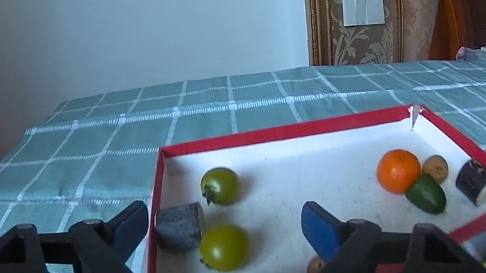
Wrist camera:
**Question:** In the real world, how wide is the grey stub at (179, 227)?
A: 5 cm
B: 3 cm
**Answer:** B

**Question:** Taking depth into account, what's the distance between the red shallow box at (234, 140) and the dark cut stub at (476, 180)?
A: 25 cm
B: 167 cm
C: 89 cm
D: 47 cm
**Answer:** A

